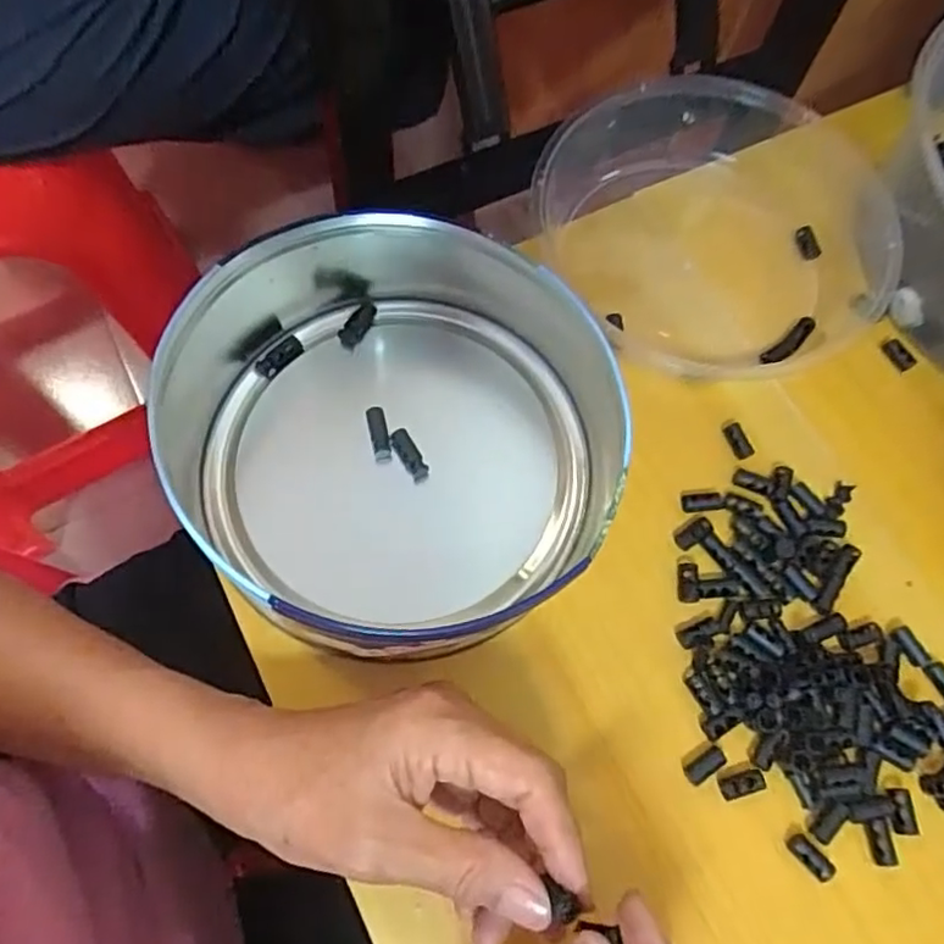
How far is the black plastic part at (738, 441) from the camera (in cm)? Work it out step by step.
Edges: (728, 422), (747, 458)
Real size ≈ 2.1 cm
Size in the image = sqrt((747 - 728)^2 + (458 - 422)^2) = 41 px
Focal length ≈ 710 px
Distance = focal length * real size / size in the image = 710 * 2.1 / 41 = 36.4 cm
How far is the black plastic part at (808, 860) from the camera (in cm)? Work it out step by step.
Edges: (789, 835), (832, 878)
Real size ≈ 2.6 cm
Size in the image = sqrt((832 - 789)^2 + (878 - 835)^2) = 61 px
Distance = focal length * real size / size in the image = 710 * 2.6 / 61 = 30.3 cm
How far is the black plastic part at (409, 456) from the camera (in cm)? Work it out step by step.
Edges: (394, 431), (426, 479)
Real size ≈ 2.9 cm
Size in the image = sqrt((426 - 394)^2 + (479 - 431)^2) = 58 px
Distance = focal length * real size / size in the image = 710 * 2.9 / 58 = 35.5 cm
